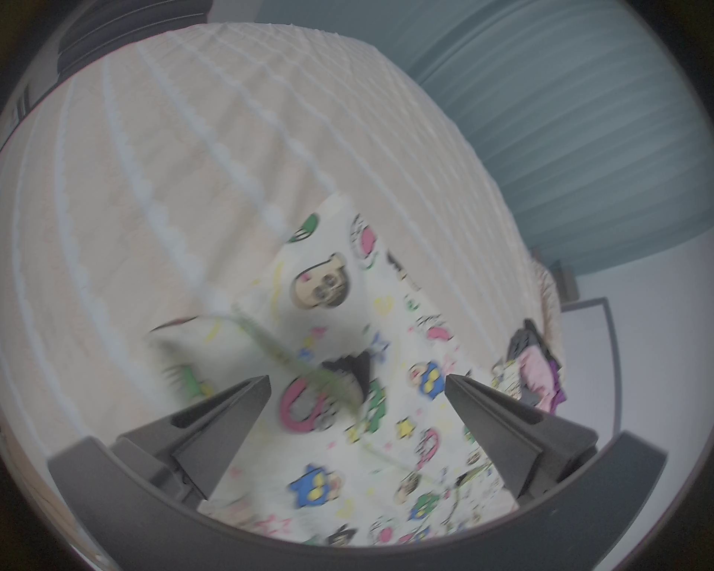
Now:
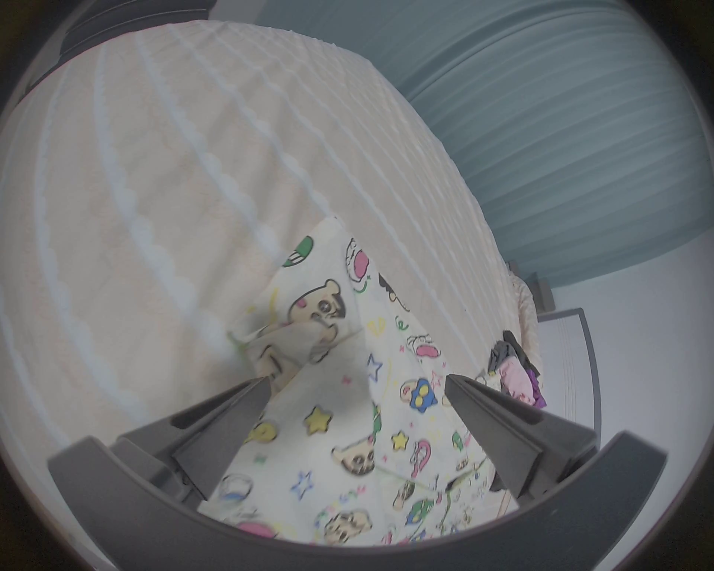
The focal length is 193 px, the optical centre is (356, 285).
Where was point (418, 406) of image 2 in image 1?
[428, 392]
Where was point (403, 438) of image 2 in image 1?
[409, 425]
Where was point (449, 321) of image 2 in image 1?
[465, 303]
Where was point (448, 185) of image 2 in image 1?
[464, 167]
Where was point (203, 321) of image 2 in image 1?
[211, 293]
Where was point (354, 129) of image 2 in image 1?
[361, 112]
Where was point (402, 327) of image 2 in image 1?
[411, 306]
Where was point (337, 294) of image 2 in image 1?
[342, 268]
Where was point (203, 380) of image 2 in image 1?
[209, 348]
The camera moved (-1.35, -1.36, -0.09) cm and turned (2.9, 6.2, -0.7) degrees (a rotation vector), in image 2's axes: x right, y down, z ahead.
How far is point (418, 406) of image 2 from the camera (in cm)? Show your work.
Same point in image 1: (428, 392)
Lens distortion: too large to triangulate
Depth by eye ≈ 20.2 cm
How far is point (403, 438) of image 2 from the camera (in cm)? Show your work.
Same point in image 1: (409, 425)
Lens distortion: too large to triangulate
Depth by eye ≈ 17.8 cm
